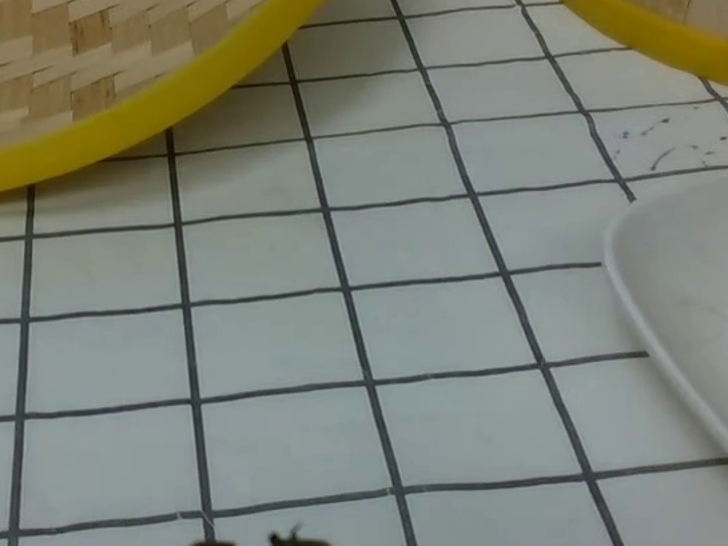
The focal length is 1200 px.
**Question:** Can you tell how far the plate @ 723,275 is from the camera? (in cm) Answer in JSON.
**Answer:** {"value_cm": 34.1}

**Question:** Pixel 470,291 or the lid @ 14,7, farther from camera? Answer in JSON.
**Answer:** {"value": "lid @ 14,7"}

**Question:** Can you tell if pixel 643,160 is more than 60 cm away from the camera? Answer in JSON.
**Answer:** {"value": false}

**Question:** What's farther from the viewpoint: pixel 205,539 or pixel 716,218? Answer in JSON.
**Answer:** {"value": "pixel 716,218"}

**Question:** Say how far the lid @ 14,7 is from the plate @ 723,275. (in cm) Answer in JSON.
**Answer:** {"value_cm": 25.3}

